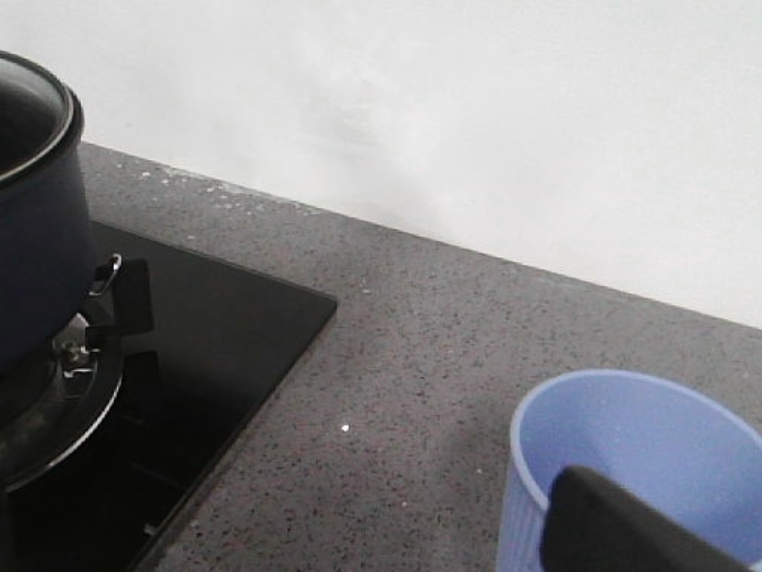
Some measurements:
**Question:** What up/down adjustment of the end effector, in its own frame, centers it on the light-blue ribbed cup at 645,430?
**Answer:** Go 55 millimetres down.

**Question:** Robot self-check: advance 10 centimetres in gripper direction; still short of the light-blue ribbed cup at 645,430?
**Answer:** Yep

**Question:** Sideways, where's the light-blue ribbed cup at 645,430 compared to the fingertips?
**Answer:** Something like 125 millimetres right.

